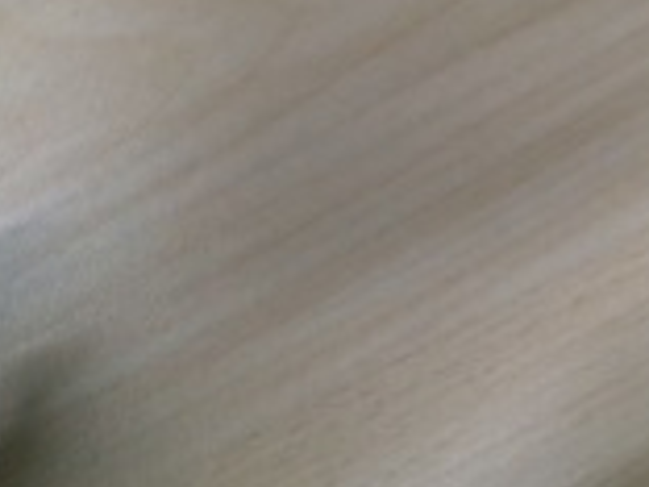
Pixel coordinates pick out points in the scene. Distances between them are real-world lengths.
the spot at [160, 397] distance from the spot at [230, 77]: 2.6 inches
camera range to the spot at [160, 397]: 6.2 inches
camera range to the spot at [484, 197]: 6.9 inches
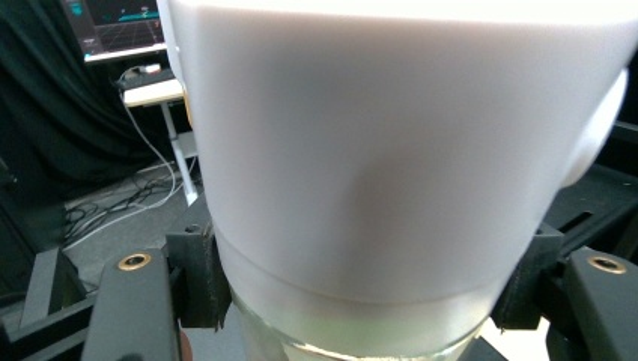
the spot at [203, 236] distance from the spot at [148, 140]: 77.9 inches
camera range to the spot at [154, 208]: 70.1 inches
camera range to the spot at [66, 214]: 69.5 inches
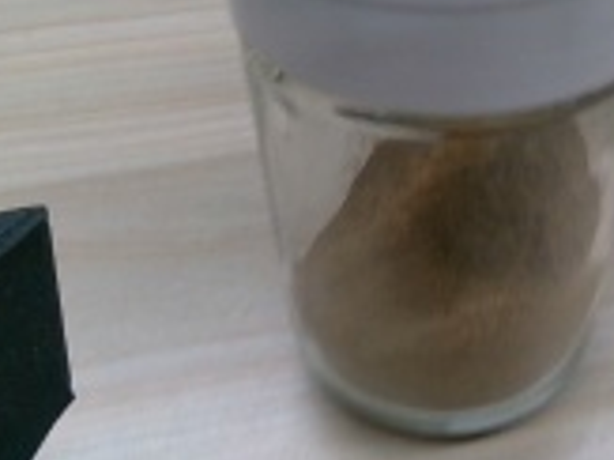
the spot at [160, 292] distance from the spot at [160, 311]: 0.2 inches
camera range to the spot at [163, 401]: 7.2 inches
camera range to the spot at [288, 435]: 6.8 inches
